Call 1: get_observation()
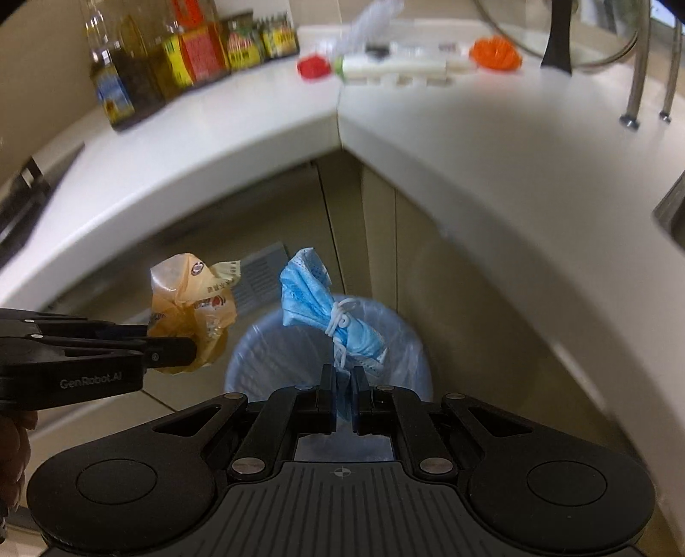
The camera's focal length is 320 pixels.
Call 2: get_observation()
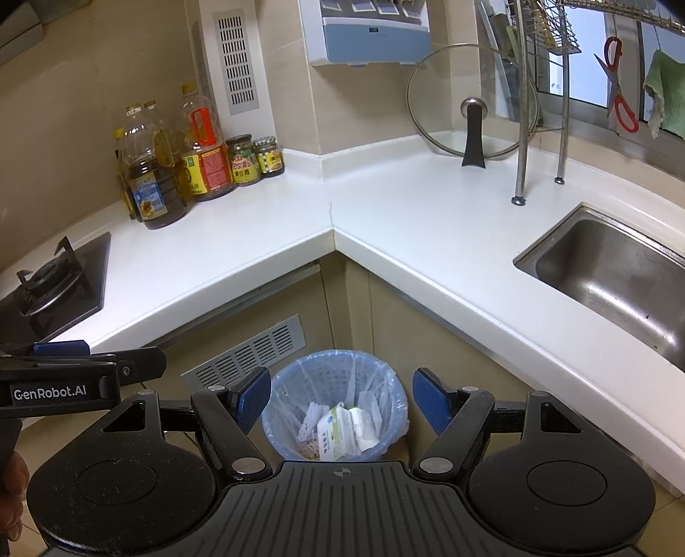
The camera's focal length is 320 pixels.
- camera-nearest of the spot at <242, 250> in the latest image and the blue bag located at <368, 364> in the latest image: spot at <242, 250> in the latest image
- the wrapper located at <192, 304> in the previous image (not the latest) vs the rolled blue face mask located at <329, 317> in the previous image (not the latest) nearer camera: rolled blue face mask
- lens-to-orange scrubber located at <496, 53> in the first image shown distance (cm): 29
